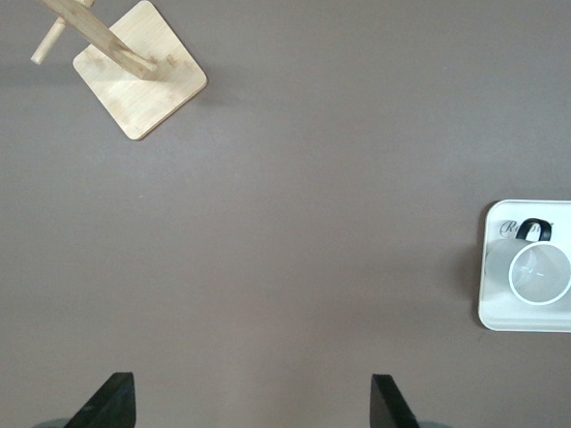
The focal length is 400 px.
How wide is the cup at 541,274, so I know how far to open the claw in centimetres? Round it. Say it as you would aloud. Nine centimetres
Estimate, in the real 3D scene, the distance from the tray at 490,308 to the cup at 541,274. (in centimetres) Round it. Say it as you would aloud. Ten centimetres
What distance separates the tray at 490,308 from the camera in centimetres? Round it. Say it as you would aloud. Sixty-eight centimetres
What distance is the cup at 541,274 from the camera at in centimetres? Round it. Say it as you would aloud. Sixty-five centimetres
